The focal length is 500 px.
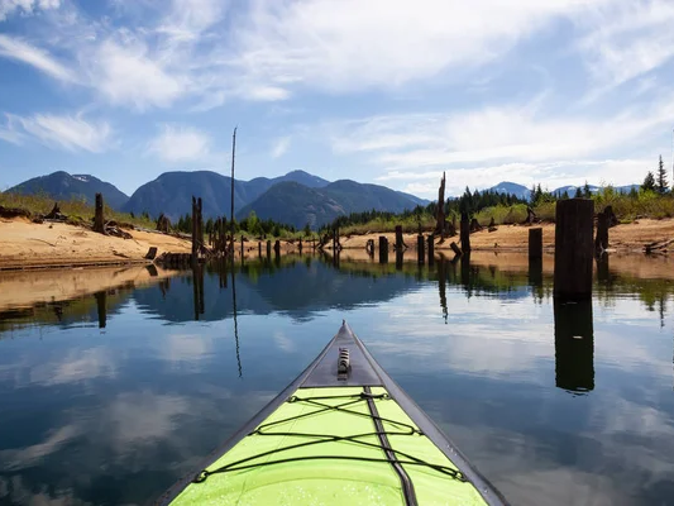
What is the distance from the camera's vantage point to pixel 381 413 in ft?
12.5

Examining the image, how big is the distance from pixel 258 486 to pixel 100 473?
205 centimetres

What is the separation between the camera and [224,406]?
18.2 ft

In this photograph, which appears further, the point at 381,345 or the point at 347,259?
the point at 347,259

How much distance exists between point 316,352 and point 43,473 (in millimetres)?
4459

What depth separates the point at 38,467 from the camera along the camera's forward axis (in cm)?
421

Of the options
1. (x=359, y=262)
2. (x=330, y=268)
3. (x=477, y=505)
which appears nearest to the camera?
(x=477, y=505)

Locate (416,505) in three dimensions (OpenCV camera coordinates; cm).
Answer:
(38, 121, 239)

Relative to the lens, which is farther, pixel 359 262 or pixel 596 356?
pixel 359 262

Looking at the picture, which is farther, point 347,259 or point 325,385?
point 347,259

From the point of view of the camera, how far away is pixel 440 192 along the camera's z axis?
159 ft

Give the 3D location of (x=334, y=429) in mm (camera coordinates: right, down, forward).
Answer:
(-16, 1229, 3479)

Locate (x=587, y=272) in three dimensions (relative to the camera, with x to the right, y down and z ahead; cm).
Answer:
(525, 41, 1029)

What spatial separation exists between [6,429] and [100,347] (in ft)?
12.4

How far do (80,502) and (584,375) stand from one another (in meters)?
5.61

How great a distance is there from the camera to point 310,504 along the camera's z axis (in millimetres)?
2456

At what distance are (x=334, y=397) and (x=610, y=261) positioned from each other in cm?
2572

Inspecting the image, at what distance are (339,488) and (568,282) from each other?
928cm

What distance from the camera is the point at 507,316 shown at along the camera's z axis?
10405 mm

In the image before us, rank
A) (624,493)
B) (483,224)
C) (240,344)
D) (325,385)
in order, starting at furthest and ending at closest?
(483,224) → (240,344) → (325,385) → (624,493)

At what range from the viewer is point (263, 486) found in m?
2.68

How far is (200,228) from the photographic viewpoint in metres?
42.3

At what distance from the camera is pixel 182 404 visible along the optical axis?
5.68 m
